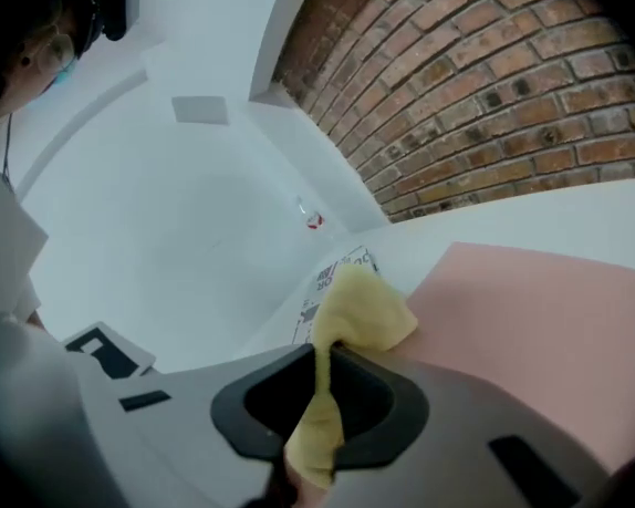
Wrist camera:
From where this photo was taken, how far away is the surface at <347, 145>? Answer in centimetres.
55.8 centimeters
Length of the straight line joining the surface at <347, 145> and the surface at <188, 269>? Answer in centimetres.
72.9 centimeters
Say the depth of the surface at <188, 269>. Answer in centimetres.
51.3 centimeters
Tell me which of the surface at <188, 180> and the surface at <444, 286> is more distant from the lens.
the surface at <188, 180>
Camera-to-surface at <219, 292> range? Answer in centimetres.
53.0 centimeters
